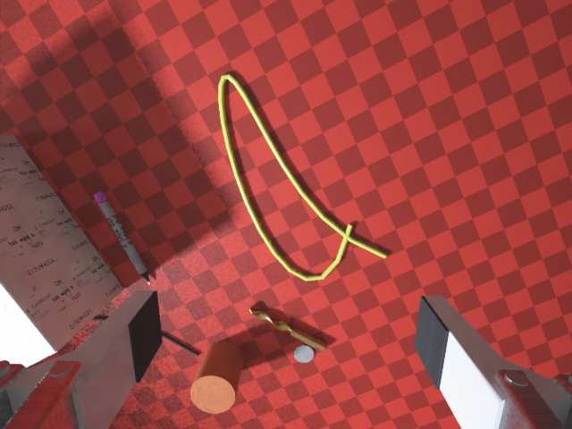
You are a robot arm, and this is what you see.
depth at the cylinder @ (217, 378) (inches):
12.0
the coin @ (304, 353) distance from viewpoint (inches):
13.8
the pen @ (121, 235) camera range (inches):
12.6
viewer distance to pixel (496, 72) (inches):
11.0
